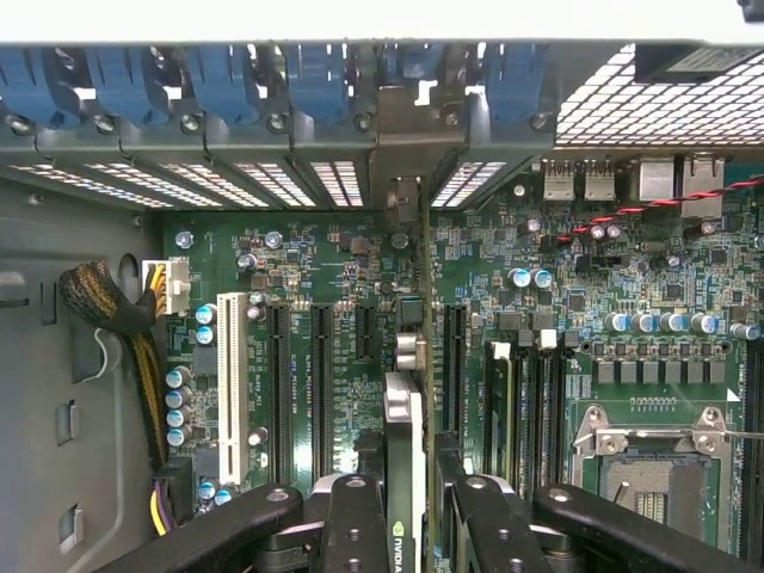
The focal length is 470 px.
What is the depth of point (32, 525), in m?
0.149
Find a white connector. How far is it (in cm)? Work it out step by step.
Location: (232, 303)
Opposite edges: (231, 293), (234, 482)
Apparent span = sqrt((234 - 231)**2 + (482 - 293)**2) = 189 px
Actual span ~ 8.5 cm
Distance = focal length * actual span / apparent span = 470 * 8.5 / 189 = 21.1 cm
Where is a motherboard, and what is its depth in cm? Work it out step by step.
Location: (590, 357)
Opposite edges: (167, 326), (750, 371)
Apparent span = sqrt((750 - 167)**2 + (371 - 326)**2) = 585 px
Actual span ~ 27.8 cm
Distance = focal length * actual span / apparent span = 470 * 27.8 / 585 = 22.3 cm
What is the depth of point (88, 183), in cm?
14.7
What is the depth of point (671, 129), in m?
0.161
